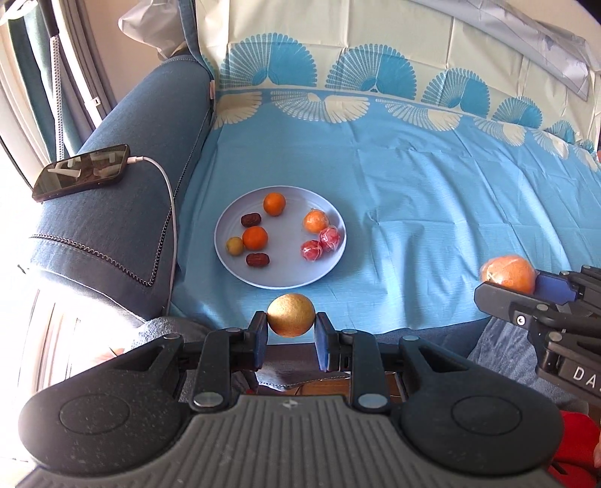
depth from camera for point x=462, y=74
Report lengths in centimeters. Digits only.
62.3
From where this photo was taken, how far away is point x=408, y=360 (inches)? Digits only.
3.1
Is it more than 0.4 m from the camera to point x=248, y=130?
Yes.
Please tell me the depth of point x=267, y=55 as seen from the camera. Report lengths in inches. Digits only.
24.1
